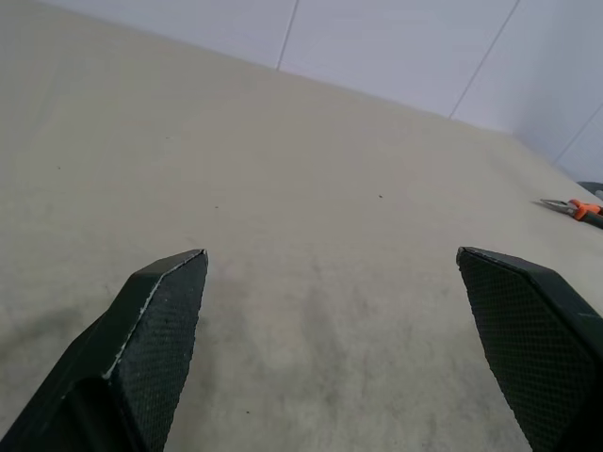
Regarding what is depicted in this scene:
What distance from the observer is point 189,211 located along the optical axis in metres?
0.25

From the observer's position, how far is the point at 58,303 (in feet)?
0.55

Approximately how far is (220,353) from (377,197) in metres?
0.23

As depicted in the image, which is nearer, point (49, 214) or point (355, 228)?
point (49, 214)

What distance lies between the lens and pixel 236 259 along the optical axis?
0.23 metres

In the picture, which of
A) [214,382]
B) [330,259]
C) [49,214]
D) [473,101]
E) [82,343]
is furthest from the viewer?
[473,101]

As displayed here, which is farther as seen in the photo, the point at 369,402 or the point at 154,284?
the point at 369,402

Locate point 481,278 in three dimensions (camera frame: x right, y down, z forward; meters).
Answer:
(0.046, 0.013, 0.093)

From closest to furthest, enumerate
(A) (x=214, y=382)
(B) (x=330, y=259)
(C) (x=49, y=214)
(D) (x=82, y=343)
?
(D) (x=82, y=343) → (A) (x=214, y=382) → (C) (x=49, y=214) → (B) (x=330, y=259)

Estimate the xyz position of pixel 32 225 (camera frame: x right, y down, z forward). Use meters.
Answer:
(-0.145, -0.001, 0.196)

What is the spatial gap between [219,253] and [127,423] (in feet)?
0.56

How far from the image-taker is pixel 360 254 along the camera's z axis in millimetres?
274

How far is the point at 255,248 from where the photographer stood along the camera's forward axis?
9.54 inches

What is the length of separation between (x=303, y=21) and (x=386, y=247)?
18.54 inches

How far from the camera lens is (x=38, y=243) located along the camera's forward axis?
0.619 feet

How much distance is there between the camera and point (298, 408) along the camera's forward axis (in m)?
0.17

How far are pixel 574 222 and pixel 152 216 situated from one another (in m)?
0.55

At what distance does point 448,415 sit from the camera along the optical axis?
191 mm

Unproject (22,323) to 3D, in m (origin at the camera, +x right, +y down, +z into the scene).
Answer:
(-0.120, 0.041, 0.156)

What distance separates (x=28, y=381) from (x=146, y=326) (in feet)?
0.38

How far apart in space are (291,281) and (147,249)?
0.09 meters

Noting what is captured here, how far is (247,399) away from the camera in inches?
6.41

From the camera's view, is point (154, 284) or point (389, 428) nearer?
point (154, 284)
